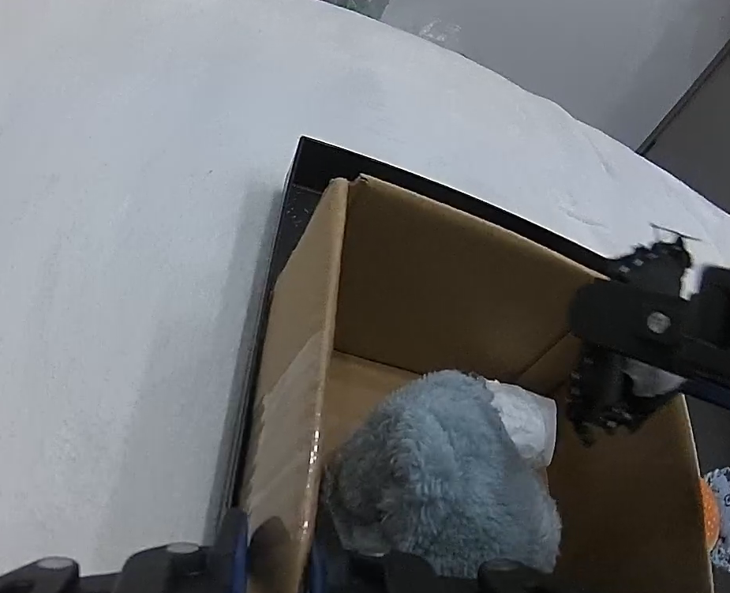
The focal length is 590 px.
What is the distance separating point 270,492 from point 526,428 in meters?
0.13

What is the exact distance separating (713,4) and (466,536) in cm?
170.2

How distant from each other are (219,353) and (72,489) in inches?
3.47

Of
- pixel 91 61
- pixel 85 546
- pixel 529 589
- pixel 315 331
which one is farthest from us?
pixel 91 61

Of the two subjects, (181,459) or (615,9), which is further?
(615,9)

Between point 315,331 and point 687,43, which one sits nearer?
point 315,331

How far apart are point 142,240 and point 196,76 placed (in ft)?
0.55

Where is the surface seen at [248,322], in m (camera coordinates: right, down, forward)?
(-0.053, 0.012, 0.266)

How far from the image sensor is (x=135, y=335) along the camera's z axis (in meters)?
0.24

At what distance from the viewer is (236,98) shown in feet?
1.25

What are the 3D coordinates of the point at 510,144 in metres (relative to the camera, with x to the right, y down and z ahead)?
(0.133, -0.139, 0.512)

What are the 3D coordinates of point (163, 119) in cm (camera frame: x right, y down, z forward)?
(-11.9, -11.2, 33.7)

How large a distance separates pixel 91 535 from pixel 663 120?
6.022 feet

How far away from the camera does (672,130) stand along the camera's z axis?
1.54 meters

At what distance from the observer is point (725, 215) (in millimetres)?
705

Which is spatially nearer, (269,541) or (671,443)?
(269,541)

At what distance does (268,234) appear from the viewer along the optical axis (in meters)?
0.31

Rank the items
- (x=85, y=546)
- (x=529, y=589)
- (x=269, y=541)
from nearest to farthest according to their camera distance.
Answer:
(x=529, y=589) → (x=269, y=541) → (x=85, y=546)

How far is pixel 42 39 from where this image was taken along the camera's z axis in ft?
1.14

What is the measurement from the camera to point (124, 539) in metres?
0.18

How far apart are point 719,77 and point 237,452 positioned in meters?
1.73

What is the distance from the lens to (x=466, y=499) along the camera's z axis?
16.9 cm

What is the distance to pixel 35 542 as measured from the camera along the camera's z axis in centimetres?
16.8
